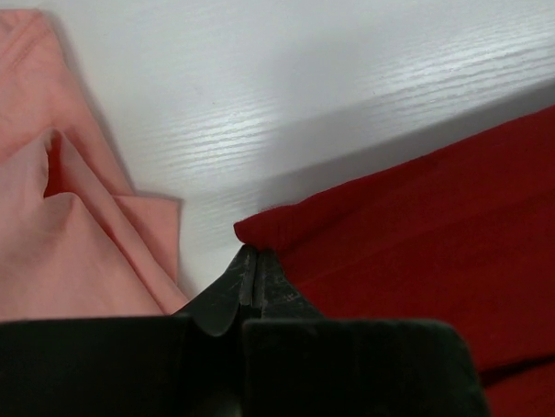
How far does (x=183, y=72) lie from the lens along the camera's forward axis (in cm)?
21.3

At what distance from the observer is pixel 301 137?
220 millimetres

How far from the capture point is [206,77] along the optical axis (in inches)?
8.40

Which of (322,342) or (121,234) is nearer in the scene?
(322,342)

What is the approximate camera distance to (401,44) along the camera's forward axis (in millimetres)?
205

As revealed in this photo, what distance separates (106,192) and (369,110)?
0.539 feet

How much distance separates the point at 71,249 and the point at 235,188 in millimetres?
103

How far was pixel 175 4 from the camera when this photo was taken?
0.669 ft

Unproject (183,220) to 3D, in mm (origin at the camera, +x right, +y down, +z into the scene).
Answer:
(-63, 8, 237)

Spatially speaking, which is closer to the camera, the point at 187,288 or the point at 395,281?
the point at 395,281

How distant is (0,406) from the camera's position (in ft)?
0.095

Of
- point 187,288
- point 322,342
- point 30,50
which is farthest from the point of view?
point 187,288

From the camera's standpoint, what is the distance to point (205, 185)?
230 mm

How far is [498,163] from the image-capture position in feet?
0.668

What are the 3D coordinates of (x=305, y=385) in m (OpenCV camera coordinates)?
(0.002, 0.015, 0.029)

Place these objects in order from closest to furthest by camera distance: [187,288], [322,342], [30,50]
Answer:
[322,342] < [30,50] < [187,288]

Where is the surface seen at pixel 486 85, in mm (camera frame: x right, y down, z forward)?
(122, -71, 209)

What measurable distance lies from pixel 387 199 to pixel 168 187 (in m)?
0.136

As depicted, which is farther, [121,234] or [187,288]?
[187,288]

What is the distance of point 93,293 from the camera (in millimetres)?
212

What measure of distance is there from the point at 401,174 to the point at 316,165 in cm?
5.1

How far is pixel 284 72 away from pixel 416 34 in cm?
7.8

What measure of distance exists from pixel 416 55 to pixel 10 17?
232 millimetres
